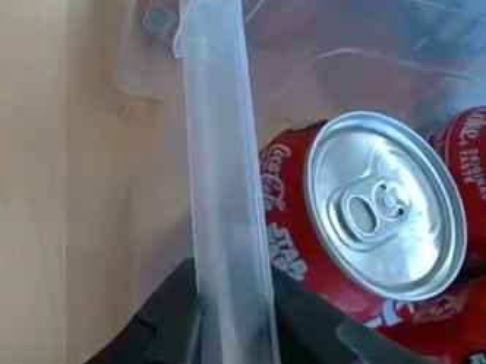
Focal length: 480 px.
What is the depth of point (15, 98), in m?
0.24
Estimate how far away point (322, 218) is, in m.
0.12
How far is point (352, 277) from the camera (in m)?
0.12
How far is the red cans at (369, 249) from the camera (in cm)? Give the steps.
True span ~ 5.8 cm
Edge pixels: (337, 119), (388, 323)
Span in pixels = sqrt((388 - 337)**2 + (323 - 119)**2) = 210 px
Distance = focal length * true span / span in pixels = 480 * 5.8 / 210 = 13.3 cm
